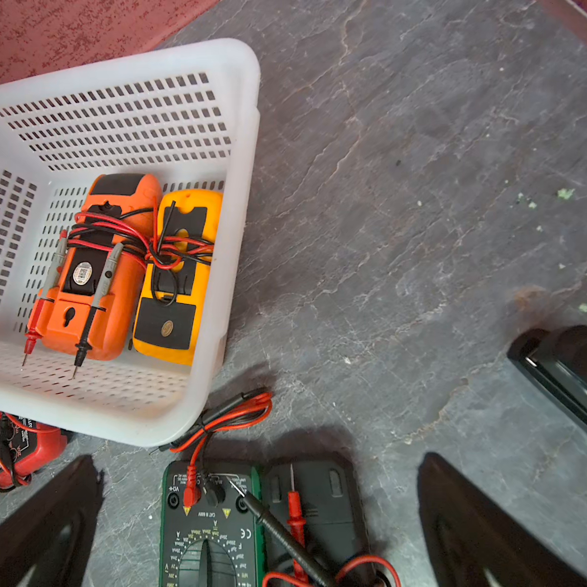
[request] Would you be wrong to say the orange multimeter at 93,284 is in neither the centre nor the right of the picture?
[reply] no
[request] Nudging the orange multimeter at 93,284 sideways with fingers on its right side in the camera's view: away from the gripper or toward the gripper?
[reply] away from the gripper
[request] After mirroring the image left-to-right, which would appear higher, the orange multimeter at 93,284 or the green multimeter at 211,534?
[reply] the orange multimeter
